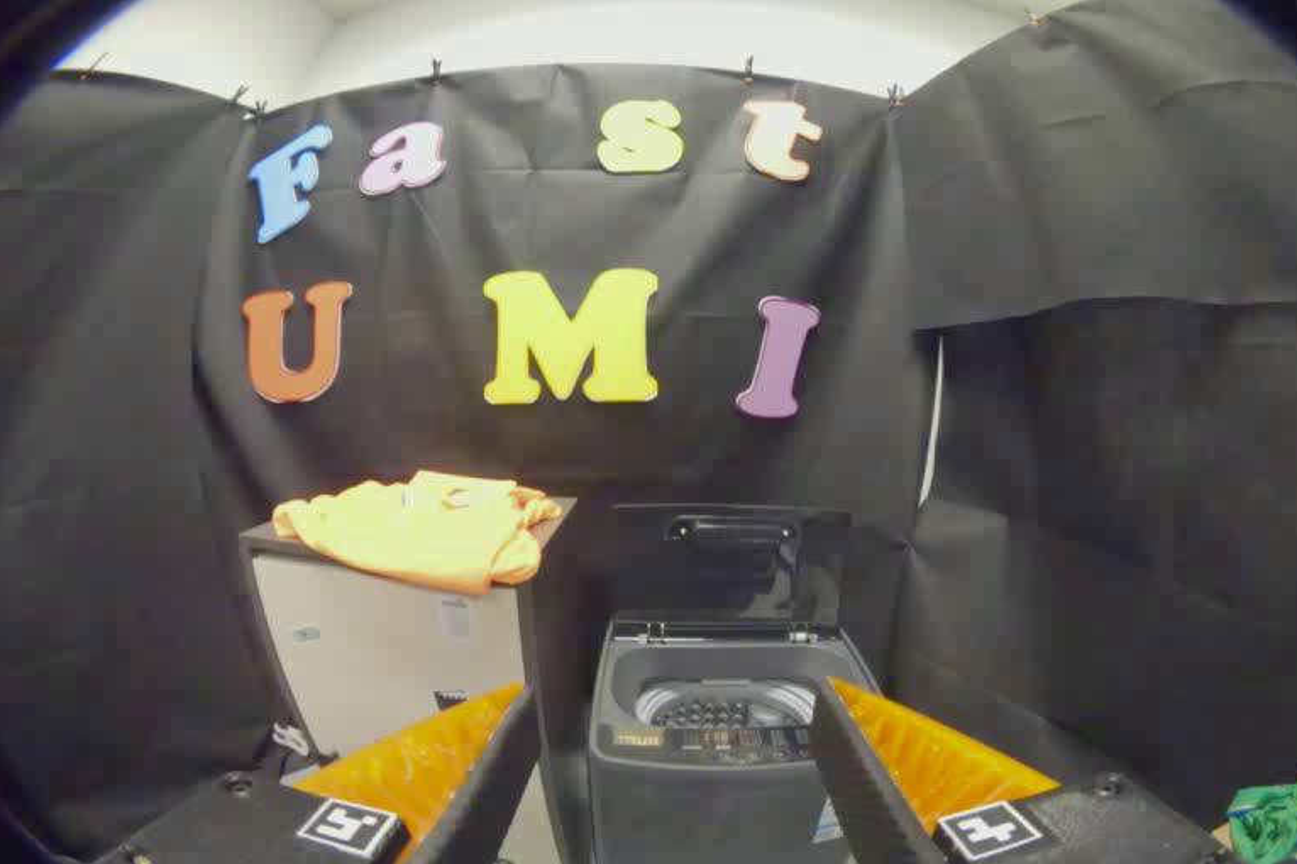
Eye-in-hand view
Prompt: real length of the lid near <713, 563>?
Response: Approximately 360 mm

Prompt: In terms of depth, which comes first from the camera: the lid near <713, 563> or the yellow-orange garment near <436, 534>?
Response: The yellow-orange garment

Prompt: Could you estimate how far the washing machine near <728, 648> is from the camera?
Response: Approximately 831 mm

